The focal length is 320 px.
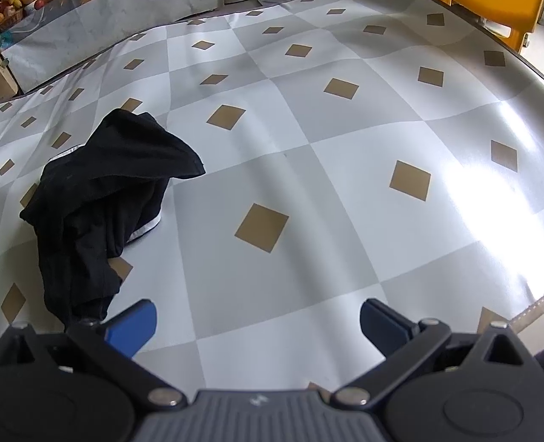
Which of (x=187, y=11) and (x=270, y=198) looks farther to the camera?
(x=187, y=11)

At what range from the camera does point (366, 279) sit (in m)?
0.27

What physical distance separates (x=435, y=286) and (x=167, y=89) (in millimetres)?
563

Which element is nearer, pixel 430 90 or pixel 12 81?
pixel 430 90

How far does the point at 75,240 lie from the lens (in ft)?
0.89

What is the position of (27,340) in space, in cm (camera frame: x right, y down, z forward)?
(-6.7, 3.3, 6.4)

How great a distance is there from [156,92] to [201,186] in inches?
12.82

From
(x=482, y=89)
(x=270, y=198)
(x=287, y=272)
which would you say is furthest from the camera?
(x=482, y=89)

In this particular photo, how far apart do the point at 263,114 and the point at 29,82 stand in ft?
5.49

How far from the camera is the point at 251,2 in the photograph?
1.41 metres

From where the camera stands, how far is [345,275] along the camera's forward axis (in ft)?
0.92

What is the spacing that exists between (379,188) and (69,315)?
349 mm

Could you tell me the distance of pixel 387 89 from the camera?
0.43 metres

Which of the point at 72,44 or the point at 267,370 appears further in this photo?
the point at 72,44

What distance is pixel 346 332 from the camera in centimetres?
25.0

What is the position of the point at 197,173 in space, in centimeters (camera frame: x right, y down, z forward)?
(-7.7, -5.0, 32.4)

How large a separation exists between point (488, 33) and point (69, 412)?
0.77 meters

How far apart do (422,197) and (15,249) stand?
0.54m

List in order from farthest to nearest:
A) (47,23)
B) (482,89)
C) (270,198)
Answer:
(47,23) → (482,89) → (270,198)

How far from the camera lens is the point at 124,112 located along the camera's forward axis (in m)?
0.33

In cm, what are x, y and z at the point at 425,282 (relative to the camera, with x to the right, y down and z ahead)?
(14.2, 5.6, 26.4)

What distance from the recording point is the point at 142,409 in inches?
2.07

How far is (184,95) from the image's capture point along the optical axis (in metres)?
0.54
